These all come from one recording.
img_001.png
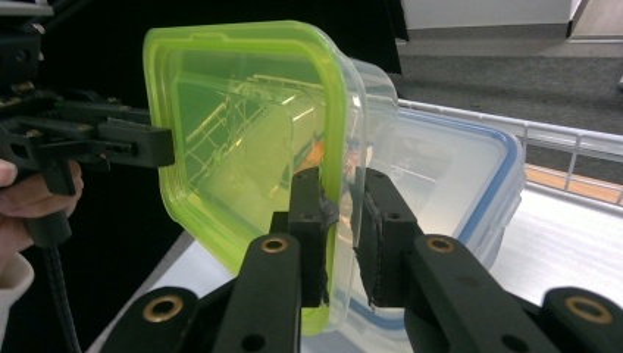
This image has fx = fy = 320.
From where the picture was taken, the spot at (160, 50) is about 17.9cm away.
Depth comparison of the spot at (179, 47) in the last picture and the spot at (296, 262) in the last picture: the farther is the spot at (179, 47) in the last picture.
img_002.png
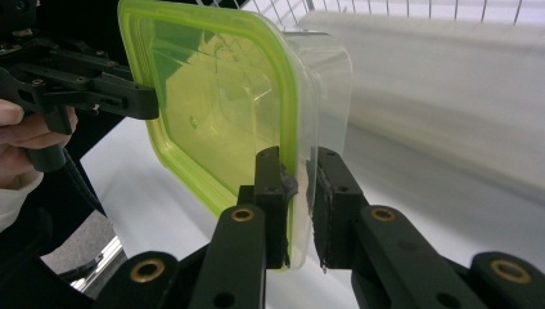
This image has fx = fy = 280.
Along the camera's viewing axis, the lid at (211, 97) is 17.0cm out.
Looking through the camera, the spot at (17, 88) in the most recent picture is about 17.0cm away.
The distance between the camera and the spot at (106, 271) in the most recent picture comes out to 119.2cm.
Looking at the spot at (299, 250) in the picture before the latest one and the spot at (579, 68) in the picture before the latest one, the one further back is the spot at (579, 68) in the picture before the latest one.
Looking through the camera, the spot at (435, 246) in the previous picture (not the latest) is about 6.9cm away.
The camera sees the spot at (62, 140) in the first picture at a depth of 17.9cm.
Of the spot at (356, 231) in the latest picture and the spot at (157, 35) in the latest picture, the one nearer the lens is the spot at (356, 231) in the latest picture.
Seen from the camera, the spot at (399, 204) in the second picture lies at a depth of 22.7cm.
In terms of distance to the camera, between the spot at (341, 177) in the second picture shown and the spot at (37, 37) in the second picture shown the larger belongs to the spot at (37, 37) in the second picture shown.
